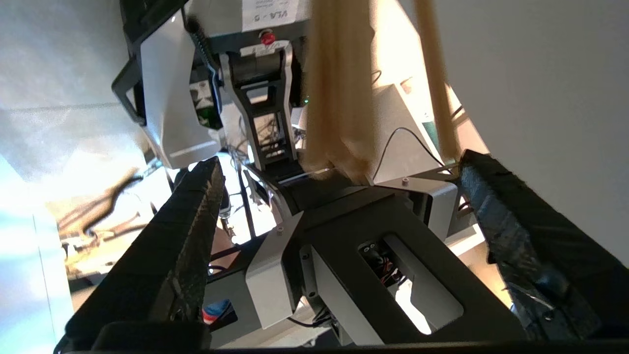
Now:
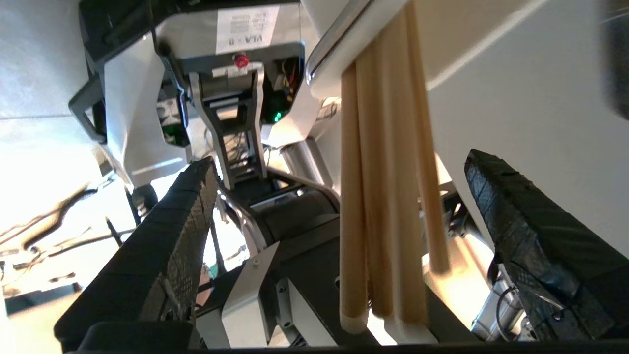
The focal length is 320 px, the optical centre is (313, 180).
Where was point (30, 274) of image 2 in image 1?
[89, 257]
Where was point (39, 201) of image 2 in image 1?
[91, 188]
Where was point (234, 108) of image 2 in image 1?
[264, 91]
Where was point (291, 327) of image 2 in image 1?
[316, 298]
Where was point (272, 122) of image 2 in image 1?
[302, 105]
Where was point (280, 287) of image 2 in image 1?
[304, 254]
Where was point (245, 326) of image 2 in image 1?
[269, 290]
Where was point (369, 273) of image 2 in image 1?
moved
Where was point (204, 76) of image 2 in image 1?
[233, 57]
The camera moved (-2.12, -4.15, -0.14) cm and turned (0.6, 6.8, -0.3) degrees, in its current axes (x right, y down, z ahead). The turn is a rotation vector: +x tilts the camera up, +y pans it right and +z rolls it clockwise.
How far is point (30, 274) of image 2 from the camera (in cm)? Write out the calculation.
In image 1: (89, 257)
Lens distortion: small
With the camera's turn undone = (89, 257) rotated by (-0.6, -6.8, 0.3) degrees = (26, 267)
Shift in y = 267 − 274 = -7 px, too small to triangulate
Estimated depth ≈ 169.9 cm
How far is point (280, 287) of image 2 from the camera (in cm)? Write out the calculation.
In image 1: (304, 254)
Lens distortion: small
With the camera's turn undone = (304, 254) rotated by (-0.6, -6.8, 0.3) degrees = (265, 258)
Shift in y = 258 − 287 = -29 px
Pixels from centre = 258 − 180 = 78 px
Depth = (focal length × move down − pixels from centre × move ahead) / shift = (320 × (-4.15) − 78 × (-0.14)) / (-29) = (-1328 − (-10.92)) / (-29) = -1317.08 / (-29) = 45.4 cm
